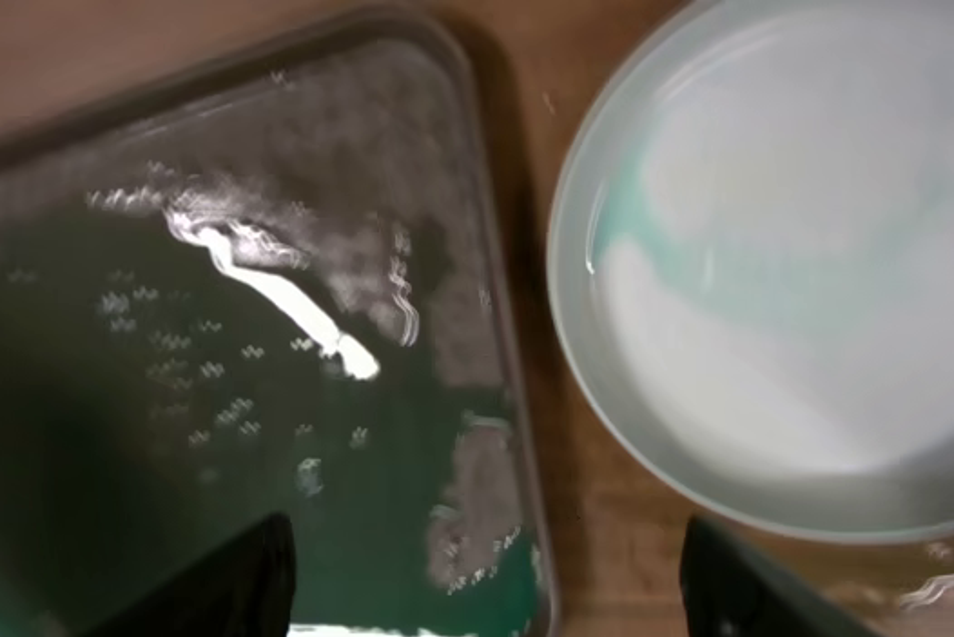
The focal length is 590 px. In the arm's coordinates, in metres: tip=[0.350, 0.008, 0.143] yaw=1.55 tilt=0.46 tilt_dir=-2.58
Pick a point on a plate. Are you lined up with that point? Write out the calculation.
Plate: at (838, 254)
Going straight down, the gripper lands at: (586, 392)
Gap right in the image ≈ 0.088 m
Gap up in the image ≈ 0.055 m
Image right, in the arm's axes = (cos(yaw), sin(yaw)) = (cos(1.55), sin(1.55)) = (0.021, 1.000)
Image up, in the arm's axes = (-sin(yaw), cos(yaw)) = (-1.000, 0.021)
Move = gap right × image right + gap up × image up = 0.088 × (0.021, 1.000) + 0.055 × (-1.000, 0.021) = (-0.053, 0.089) m
New position = tip + move = (0.350, 0.008) + (-0.053, 0.089) = (0.297, 0.097) m
Length of the move = √((-0.053)² + 0.089²) = 0.104 m
Lined up (within 0.02 m)? 0.104 ≥ 0.02, so no
